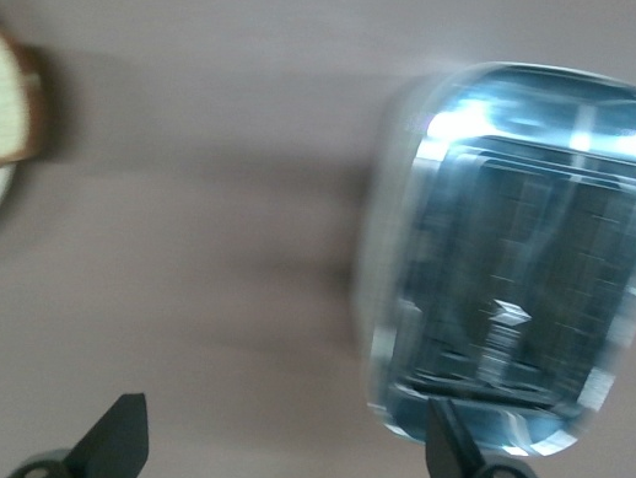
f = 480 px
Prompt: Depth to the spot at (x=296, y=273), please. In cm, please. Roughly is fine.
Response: 48 cm

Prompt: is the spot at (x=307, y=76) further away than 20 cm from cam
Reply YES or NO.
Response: YES

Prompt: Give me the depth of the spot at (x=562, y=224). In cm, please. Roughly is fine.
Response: 28 cm

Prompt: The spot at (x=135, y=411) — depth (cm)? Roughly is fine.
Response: 14 cm

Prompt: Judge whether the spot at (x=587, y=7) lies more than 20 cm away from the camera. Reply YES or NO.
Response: YES

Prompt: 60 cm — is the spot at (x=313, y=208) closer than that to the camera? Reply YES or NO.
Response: YES

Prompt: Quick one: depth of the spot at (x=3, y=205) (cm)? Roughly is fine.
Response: 46 cm

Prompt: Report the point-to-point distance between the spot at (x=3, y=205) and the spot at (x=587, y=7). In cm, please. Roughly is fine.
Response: 57 cm

